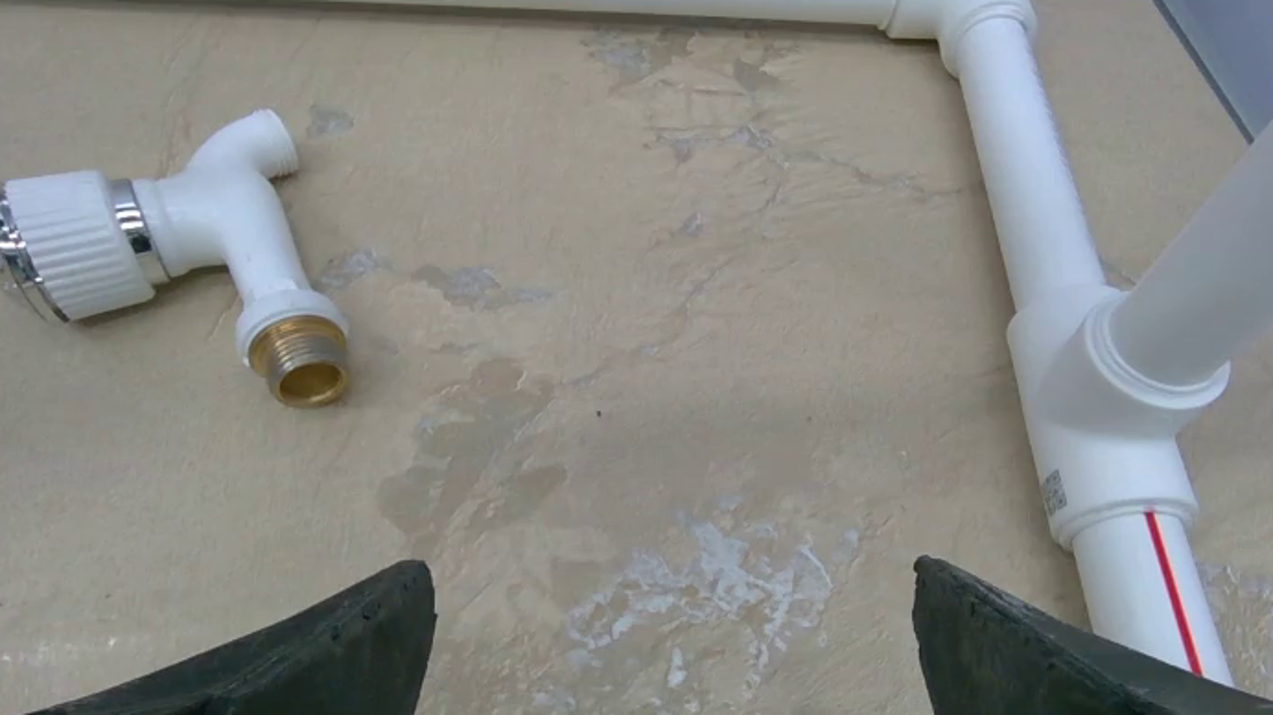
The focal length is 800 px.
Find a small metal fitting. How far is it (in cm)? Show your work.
Pixel: (297, 354)
Edges: (249, 361), (345, 361)
Size in pixels = 345 − 249 = 96 px
True size ≈ 2.6 cm
Distance from the camera = focal length × true size ÷ size in pixels = 800 × 2.6 ÷ 96 = 21.7 cm
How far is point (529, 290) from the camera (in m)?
0.246
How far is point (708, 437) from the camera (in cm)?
22.4
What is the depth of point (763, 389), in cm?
23.3
